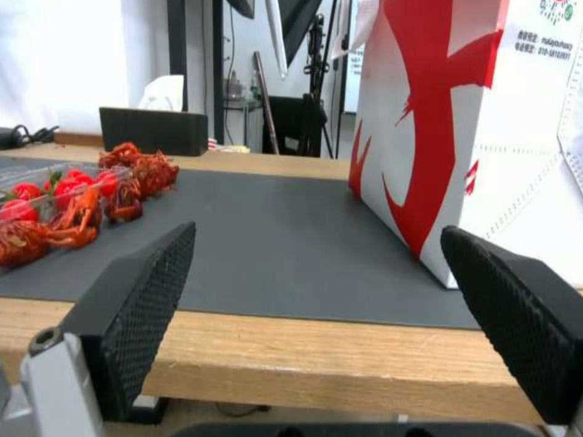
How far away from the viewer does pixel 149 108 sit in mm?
746

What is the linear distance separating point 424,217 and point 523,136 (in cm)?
9.1

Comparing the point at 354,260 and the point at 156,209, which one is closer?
the point at 354,260

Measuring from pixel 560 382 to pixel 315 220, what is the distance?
0.330 m

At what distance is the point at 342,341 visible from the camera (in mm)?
202

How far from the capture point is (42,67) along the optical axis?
2.542 feet

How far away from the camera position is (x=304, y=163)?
739 mm

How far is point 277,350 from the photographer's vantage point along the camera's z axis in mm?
193

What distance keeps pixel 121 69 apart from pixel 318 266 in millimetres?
732

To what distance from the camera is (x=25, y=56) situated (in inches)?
30.33

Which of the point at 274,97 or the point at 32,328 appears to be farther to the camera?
the point at 274,97

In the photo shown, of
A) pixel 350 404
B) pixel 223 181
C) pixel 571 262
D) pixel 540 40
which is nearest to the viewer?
pixel 350 404

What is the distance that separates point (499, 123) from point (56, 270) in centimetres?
37.8

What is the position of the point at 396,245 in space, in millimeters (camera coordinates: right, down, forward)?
(119, 23, 336)

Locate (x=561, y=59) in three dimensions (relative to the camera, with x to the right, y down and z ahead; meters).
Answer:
(0.212, -0.094, 0.232)

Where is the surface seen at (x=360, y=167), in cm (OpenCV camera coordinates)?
(10.5, -5.7, 44.9)

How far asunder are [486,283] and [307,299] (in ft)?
0.521

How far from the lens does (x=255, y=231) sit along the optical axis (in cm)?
35.6

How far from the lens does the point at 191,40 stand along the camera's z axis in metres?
1.014

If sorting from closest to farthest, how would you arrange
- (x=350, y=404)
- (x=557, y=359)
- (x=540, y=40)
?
1. (x=557, y=359)
2. (x=350, y=404)
3. (x=540, y=40)

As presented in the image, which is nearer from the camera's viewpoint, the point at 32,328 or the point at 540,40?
the point at 32,328

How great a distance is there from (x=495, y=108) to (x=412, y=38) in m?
0.104

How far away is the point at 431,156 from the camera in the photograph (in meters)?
0.276
